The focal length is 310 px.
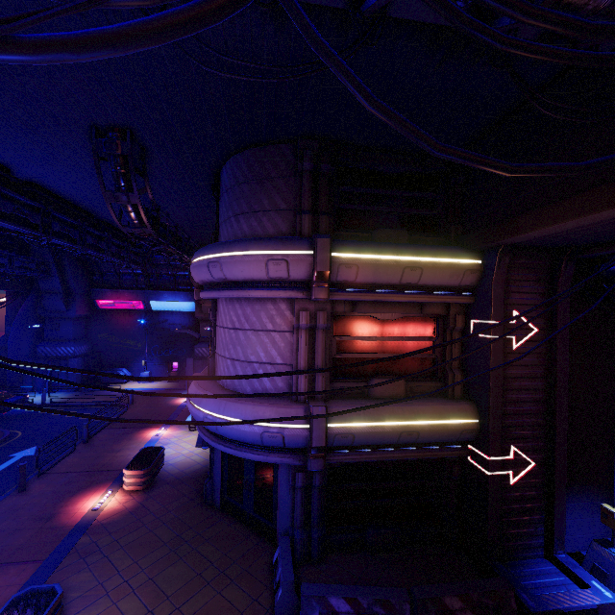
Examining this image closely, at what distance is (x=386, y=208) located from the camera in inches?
389

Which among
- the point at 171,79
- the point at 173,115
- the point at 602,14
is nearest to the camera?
the point at 602,14

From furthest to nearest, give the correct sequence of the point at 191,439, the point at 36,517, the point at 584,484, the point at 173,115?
the point at 191,439 → the point at 36,517 → the point at 584,484 → the point at 173,115

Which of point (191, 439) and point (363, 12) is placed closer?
point (363, 12)

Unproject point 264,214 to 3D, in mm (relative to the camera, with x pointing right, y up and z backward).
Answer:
(-1320, 2862, -9492)

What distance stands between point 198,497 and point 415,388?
9.29 metres

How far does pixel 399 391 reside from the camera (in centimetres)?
959

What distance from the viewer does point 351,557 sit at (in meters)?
9.18

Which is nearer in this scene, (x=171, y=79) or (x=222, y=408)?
(x=171, y=79)

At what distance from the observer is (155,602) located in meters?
7.64

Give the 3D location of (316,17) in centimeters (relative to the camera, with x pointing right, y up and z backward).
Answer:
(17, 527, -559)

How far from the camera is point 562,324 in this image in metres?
8.98

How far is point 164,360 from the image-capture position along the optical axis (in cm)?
3053

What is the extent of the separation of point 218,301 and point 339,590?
8.87 metres

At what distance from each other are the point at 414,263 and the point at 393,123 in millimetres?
6055

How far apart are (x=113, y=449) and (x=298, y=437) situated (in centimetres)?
1277

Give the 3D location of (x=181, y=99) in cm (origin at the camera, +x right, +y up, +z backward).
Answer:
(-324, 533, -788)

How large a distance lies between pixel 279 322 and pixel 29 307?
2881 cm

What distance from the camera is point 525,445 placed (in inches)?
356

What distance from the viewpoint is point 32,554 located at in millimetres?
9023

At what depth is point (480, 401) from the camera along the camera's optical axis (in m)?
9.00

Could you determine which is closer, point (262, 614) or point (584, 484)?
point (262, 614)

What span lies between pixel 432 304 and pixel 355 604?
26.2ft
